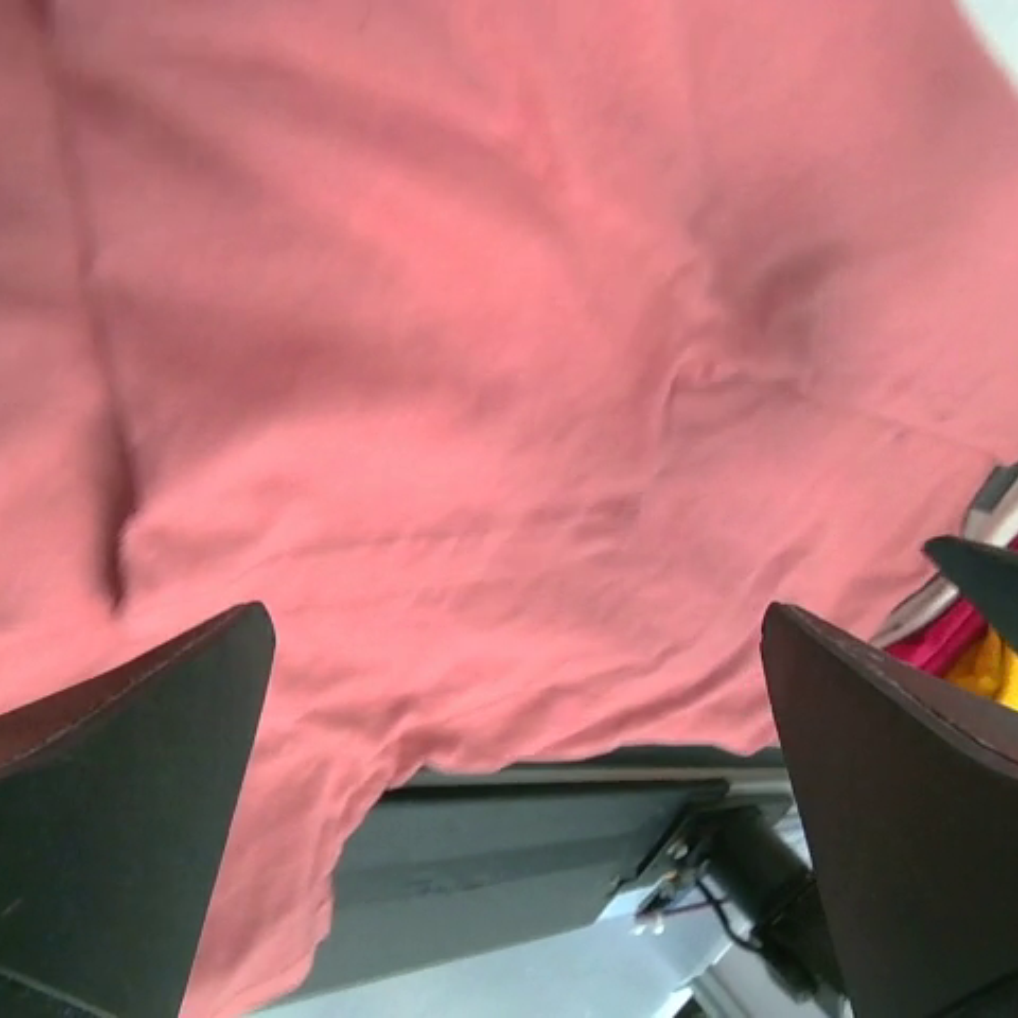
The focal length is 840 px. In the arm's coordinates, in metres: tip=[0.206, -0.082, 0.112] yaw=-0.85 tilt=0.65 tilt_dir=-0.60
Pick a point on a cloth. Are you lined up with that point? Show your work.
Cloth: at (533, 338)
Spot straight below the gripper: (282, 376)
Gap right in the image: about 0.077 m
Gap up in the image: about -0.014 m, after correcting for the viewing angle (in raw pixels, the point is above the landing spot)
Image right, in the arm's axes = (cos(yaw), sin(yaw)) = (cos(-0.85), sin(-0.85)) = (0.660, -0.751)
Image up, in the arm's axes = (-sin(yaw), cos(yaw)) = (0.751, 0.660)
Move = gap right * image right + gap up * image up = 0.077 * (0.660, -0.751) + (-0.014) * (0.751, 0.660) = (0.040, -0.067) m
New position = tip + move = (0.206, -0.082) + (0.040, -0.067) = (0.246, -0.149) m
Length of the move = sqrt(0.040^2 + (-0.067)^2) = 0.078 m
Lined up (within 0.02 m)? 0.078 >= 0.02, so no
